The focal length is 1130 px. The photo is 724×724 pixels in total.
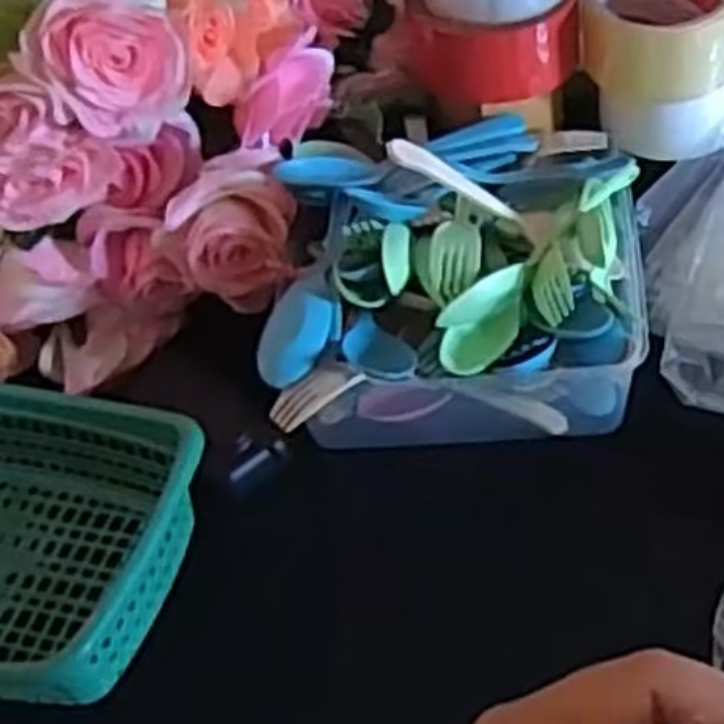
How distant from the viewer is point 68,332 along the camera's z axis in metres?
0.691

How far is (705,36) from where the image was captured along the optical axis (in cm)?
63.4

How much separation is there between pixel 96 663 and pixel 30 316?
0.708 ft

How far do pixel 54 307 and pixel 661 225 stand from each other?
35.1 centimetres

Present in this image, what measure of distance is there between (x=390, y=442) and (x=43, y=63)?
0.268 meters

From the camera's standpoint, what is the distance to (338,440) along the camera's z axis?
2.082 feet

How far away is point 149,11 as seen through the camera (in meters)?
0.586

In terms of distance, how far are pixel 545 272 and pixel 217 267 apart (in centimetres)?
18.9

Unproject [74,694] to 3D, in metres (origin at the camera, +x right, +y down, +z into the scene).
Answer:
(-0.124, 0.146, 0.533)

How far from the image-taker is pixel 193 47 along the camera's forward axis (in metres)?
0.629

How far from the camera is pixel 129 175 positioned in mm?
664

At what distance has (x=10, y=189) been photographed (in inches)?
24.60

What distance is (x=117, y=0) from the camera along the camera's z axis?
22.69 inches

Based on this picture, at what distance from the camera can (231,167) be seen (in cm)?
64.7

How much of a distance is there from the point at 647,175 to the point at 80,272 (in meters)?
0.332

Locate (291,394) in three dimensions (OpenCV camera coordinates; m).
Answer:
(-0.034, 0.015, 0.574)

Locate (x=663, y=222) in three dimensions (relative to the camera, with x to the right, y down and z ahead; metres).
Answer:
(0.177, -0.082, 0.643)

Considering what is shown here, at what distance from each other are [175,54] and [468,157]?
0.177 m
